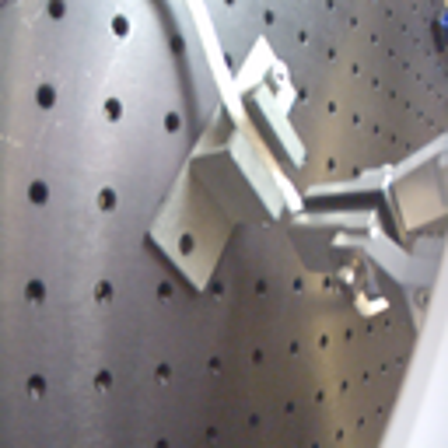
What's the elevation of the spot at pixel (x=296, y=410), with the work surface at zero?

0.0 inches

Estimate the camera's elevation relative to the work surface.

4.9 inches

